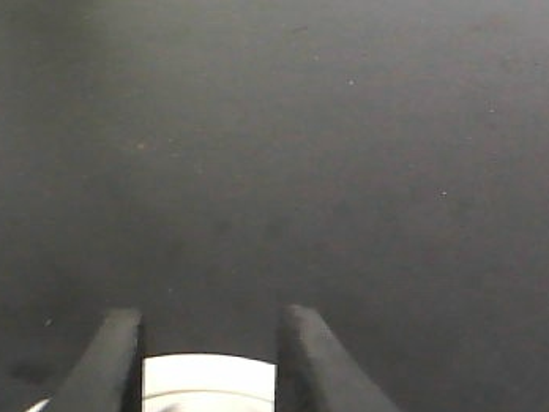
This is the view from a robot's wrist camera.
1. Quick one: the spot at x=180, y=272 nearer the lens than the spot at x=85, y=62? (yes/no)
Yes.
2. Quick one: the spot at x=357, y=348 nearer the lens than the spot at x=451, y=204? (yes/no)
Yes.
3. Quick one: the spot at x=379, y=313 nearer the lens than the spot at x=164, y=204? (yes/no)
Yes.
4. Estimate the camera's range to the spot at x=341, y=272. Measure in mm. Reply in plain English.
It's roughly 460mm from the lens.
